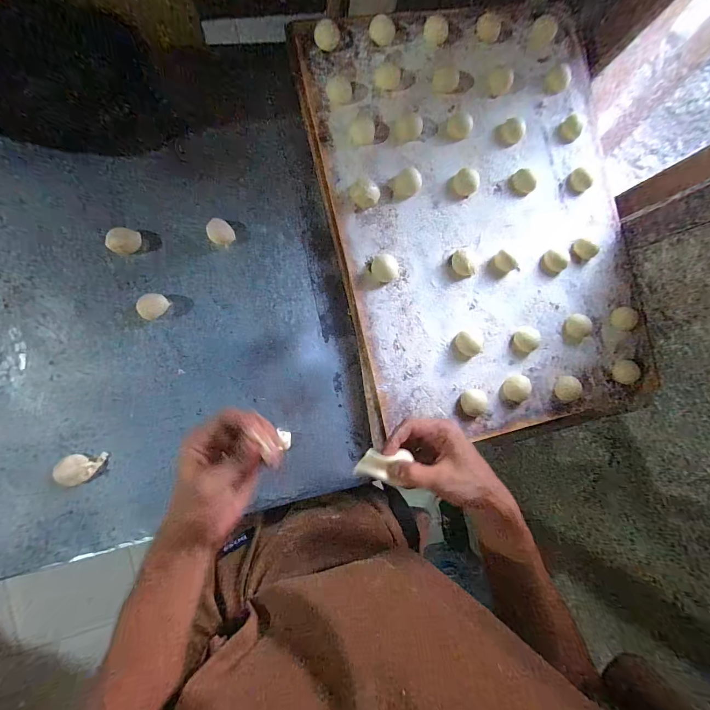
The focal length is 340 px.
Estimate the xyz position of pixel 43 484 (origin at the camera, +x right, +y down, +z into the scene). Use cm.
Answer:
(-36.9, 15.3, 40.1)

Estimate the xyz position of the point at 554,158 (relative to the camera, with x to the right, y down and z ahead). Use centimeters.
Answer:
(30.8, -30.4, 52.5)

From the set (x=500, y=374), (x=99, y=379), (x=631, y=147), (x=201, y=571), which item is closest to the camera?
(x=201, y=571)

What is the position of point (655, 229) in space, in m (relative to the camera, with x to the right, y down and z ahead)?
(0.438, -0.183, 0.495)

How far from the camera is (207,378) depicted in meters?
0.44

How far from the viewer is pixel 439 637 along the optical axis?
260 millimetres

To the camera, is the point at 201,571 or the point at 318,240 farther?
the point at 318,240

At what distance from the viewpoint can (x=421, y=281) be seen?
0.47 metres

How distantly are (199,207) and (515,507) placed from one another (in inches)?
20.73

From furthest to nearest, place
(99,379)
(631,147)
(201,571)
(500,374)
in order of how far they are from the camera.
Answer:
(631,147) > (500,374) > (99,379) > (201,571)

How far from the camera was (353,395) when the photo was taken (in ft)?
1.55

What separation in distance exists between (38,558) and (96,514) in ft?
0.25

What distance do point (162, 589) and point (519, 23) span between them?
0.84 meters

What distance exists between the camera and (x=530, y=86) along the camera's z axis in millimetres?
521

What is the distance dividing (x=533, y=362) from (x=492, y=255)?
0.17m

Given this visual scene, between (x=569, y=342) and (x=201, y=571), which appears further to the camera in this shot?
(x=569, y=342)

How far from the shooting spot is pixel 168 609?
0.907ft

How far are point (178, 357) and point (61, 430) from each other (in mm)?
157

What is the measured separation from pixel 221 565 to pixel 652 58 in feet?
3.29

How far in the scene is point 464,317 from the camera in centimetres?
47.4

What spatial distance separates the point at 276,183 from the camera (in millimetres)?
480

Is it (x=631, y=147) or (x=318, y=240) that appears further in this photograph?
(x=631, y=147)

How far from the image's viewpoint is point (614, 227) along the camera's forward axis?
20.89 inches
